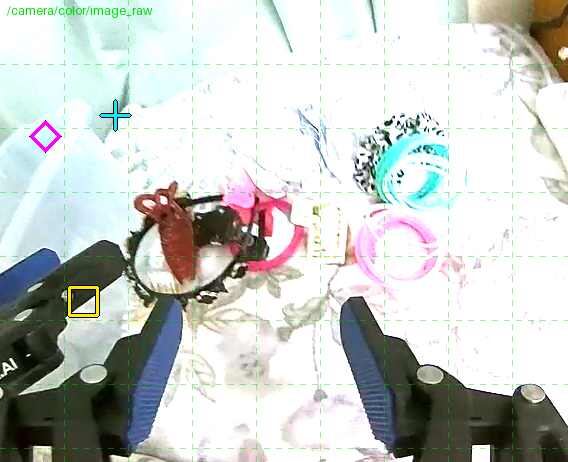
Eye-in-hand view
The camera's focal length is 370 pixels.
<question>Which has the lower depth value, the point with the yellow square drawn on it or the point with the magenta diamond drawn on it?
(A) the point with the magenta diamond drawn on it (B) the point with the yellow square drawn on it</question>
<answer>B</answer>
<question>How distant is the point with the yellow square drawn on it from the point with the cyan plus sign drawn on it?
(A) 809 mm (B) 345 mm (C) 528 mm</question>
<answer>C</answer>
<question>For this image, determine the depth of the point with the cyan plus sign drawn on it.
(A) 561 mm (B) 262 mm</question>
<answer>A</answer>
